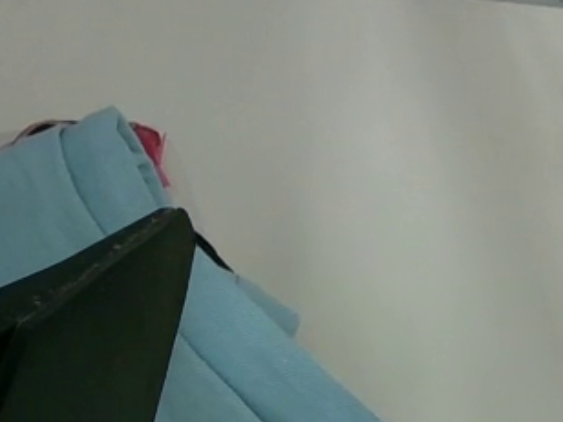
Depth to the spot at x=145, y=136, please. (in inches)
16.5 inches.
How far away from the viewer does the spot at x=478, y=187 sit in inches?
22.7 inches.
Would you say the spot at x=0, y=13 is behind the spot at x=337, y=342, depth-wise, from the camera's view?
Yep.
